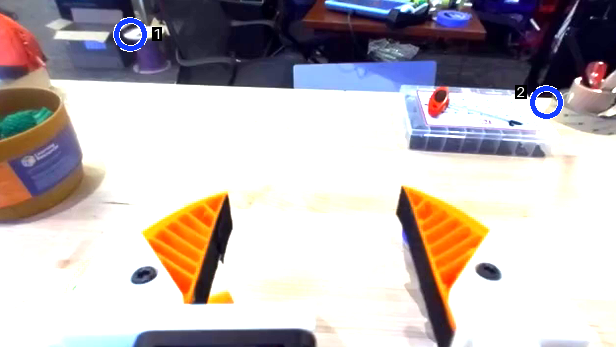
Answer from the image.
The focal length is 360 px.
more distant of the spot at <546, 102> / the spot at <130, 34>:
the spot at <130, 34>
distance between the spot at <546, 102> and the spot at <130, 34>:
3097 millimetres
